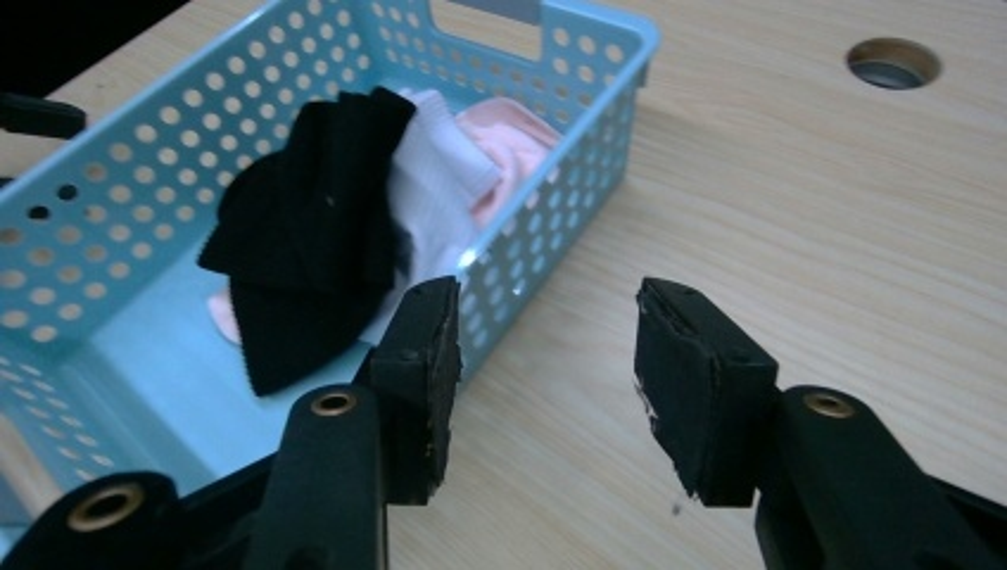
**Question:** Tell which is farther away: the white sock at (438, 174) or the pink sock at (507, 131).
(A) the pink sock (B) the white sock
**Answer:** (A)

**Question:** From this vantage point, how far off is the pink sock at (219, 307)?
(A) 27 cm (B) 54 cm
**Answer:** (A)

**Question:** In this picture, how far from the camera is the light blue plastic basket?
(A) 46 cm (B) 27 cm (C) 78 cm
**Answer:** (B)

